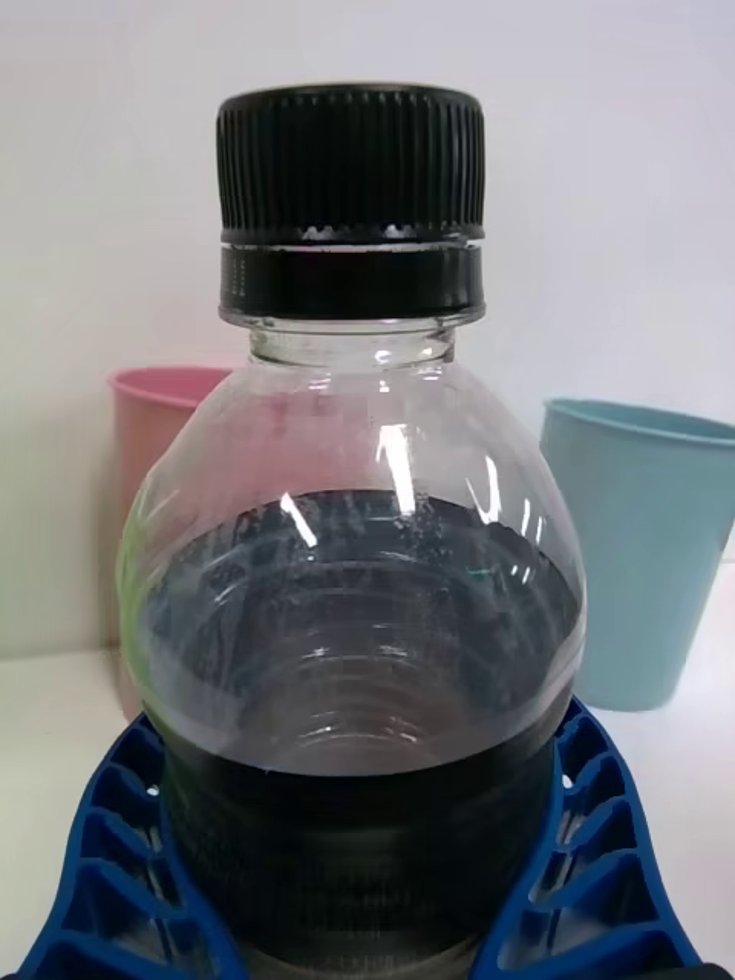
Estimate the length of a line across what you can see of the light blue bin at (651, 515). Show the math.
Actual size ≈ 25.9 cm
Opposite edges: (637, 408), (637, 708)
Apparent size = 708 - 408 = 300 px
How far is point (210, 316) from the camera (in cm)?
43.4
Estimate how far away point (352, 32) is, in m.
0.419
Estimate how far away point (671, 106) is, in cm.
53.7
